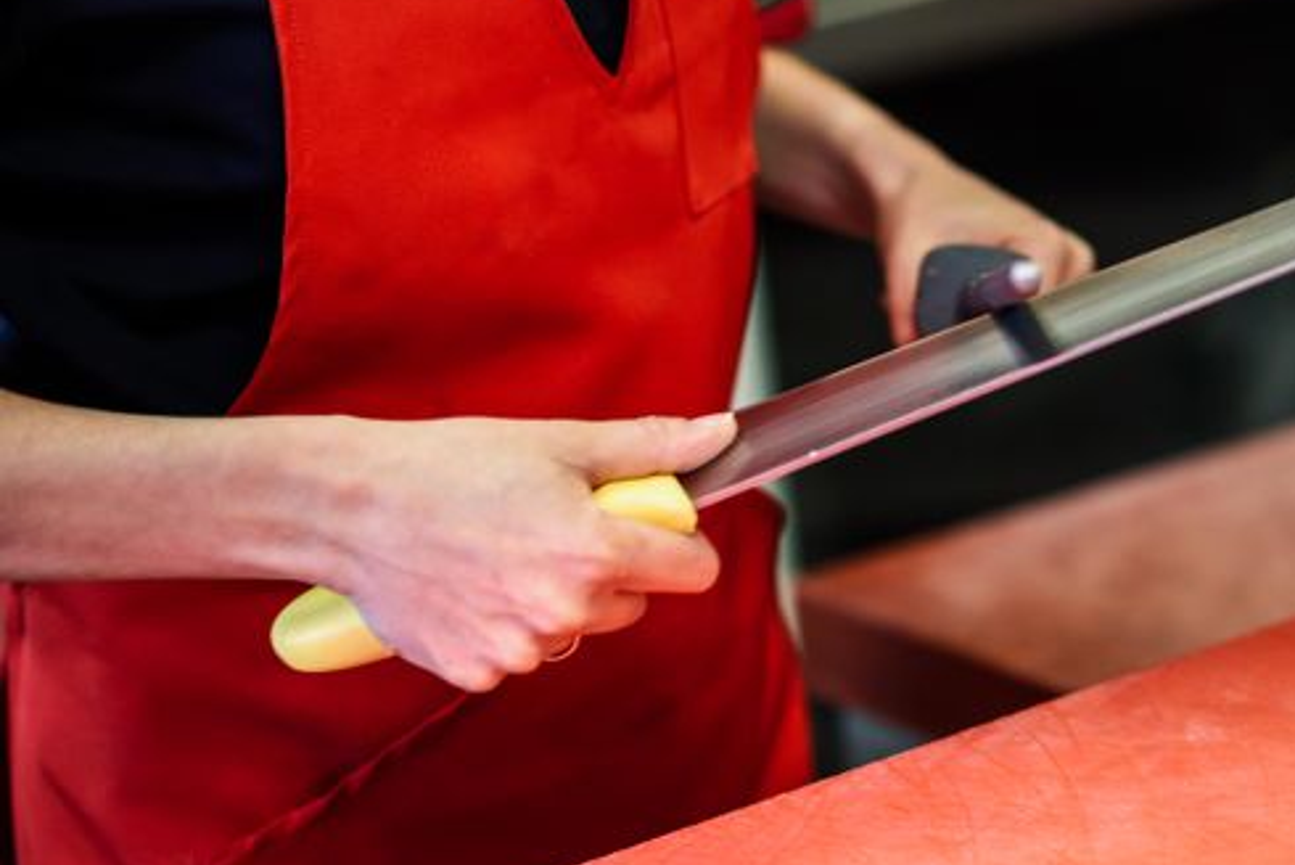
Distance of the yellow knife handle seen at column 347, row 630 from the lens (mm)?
1221 mm
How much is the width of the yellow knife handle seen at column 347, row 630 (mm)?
27 mm
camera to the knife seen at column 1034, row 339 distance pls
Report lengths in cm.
126.3 cm
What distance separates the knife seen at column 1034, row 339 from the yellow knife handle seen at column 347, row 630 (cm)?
23.2 cm
